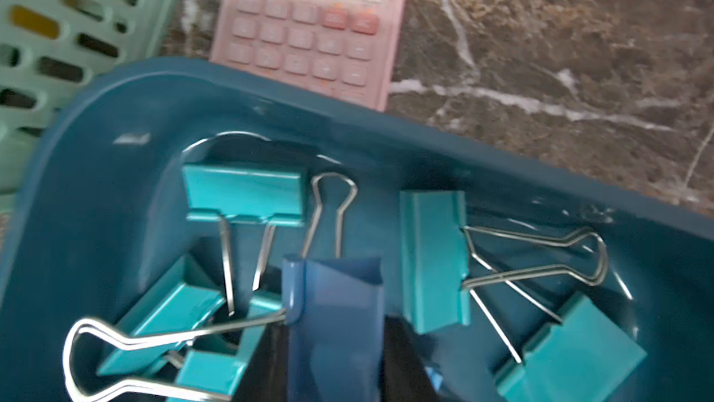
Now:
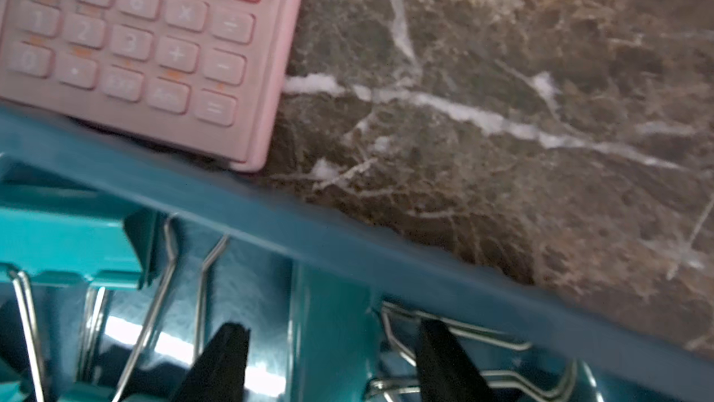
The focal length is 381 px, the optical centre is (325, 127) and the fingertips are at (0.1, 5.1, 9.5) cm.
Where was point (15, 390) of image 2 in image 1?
[219, 296]
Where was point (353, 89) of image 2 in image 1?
[433, 88]
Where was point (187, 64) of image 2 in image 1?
[332, 75]
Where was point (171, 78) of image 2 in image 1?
[322, 84]
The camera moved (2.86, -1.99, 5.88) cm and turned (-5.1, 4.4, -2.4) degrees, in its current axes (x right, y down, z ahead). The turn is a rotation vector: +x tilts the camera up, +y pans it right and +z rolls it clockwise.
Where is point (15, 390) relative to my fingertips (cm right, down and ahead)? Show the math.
In image 1: (219, 296)
Lens distortion: small
Corrected for the turn = (219, 296) rotated by (5.1, -4.4, 2.4) degrees = (185, 255)
Disparity in x = 185 − 15 = 170 px
Pixels from centre = 185 − 325 = -140 px
Depth = (focal length × move right − pixels from centre × move ahead) / disparity = (381 × 2.86 − (-140) × 5.88) / 170 = (1089.66 − (-823.2)) / 170 = 1912.86 / 170 = 11.3 cm
Right of the camera ≈ -9.3 cm
Down from the camera ≈ 7.3 cm
From the fingertips = (right, down, depth) − fingertips = (-9.3, 7.3, 11.3) − (0.1, 5.1, 9.5) = (-9.4, 2.2, 1.8) cm
Between the fingers? no
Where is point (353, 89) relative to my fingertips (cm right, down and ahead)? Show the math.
In image 1: (433, 88)
Lens distortion: small
Corrected for the turn = (433, 88) rotated by (5.1, -4.4, 2.4) degrees = (405, 58)
Disparity in x = 405 − 353 = 52 px
Pixels from centre = 405 − 325 = 80 px
Depth = (focal length × move right − pixels from centre × move ahead) / disparity = (381 × 2.86 − 80 × 5.88) / 52 = (1089.66 − 470.4) / 52 = 619.26 / 52 = 11.9 cm
Right of the camera = (x − centre x) × depth / focal length = (353 − 325) × 11.9 / 381 = 0.9 cm
Down from the camera = (y − centre y) × depth / focal length = (89 − 127) × 11.9 / 381 = -1.2 cm
From the fingertips = (right, down, depth) − fingertips = (0.9, -1.2, 11.9) − (0.1, 5.1, 9.5) = (0.8, -6.3, 2.4) cm
Between the fingers? no
